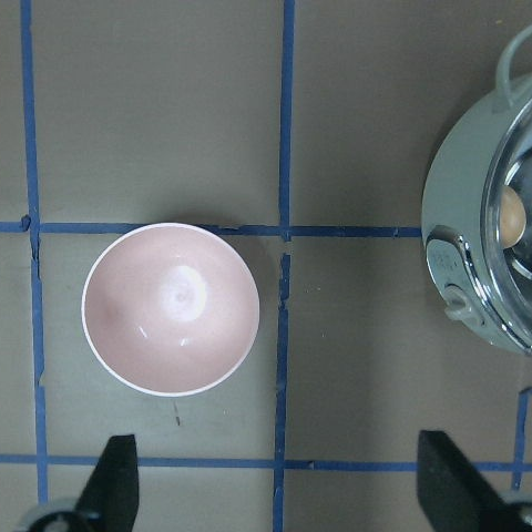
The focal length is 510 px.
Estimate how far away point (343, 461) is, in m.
0.51
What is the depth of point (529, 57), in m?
0.47
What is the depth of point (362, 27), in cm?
46.4
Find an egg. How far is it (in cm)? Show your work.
Location: (513, 216)
Endpoints: (511, 246), (514, 191)
Size in the image = √((514 − 511)² + (246 − 191)²) = 55 px
Actual size ≈ 4.5 cm
Depth = focal length × actual size / size in the image = 510 × 4.5 / 55 = 41.7 cm
